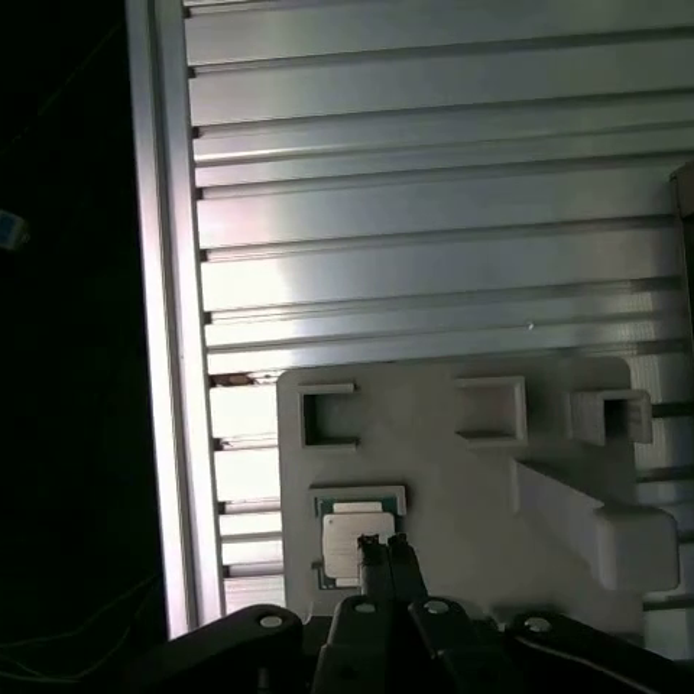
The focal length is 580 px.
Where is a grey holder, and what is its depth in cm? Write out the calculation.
Position in the image: (603, 415)
Edge pixels: (568, 417), (651, 417)
Apparent size = 651 - 568 = 83 px
Real size ≈ 4.5 cm
Distance from the camera = focal length · real size / apparent size = 580 · 4.5 / 83 = 31.4 cm
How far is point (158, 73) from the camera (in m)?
0.367
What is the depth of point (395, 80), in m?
0.362
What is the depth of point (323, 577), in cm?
33.9
